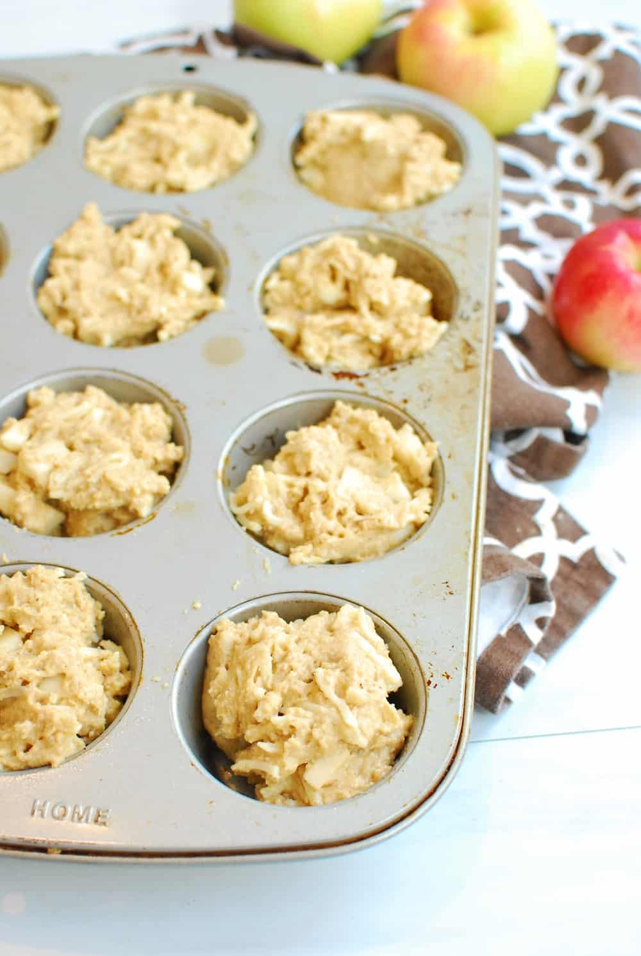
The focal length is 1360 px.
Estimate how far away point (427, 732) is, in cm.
36.2
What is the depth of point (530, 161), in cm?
55.3
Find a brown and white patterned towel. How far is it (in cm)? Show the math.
Location: (527, 346)
Endpoints: (518, 695), (561, 26)
Size in pixels = √((561 − 518)² + (695 − 26)²) = 670 px
True size ≈ 24.0 cm
Depth = focal length × true size ÷ size in pixels = 1360 × 24.0 ÷ 670 = 48.7 cm
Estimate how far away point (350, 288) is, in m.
0.460
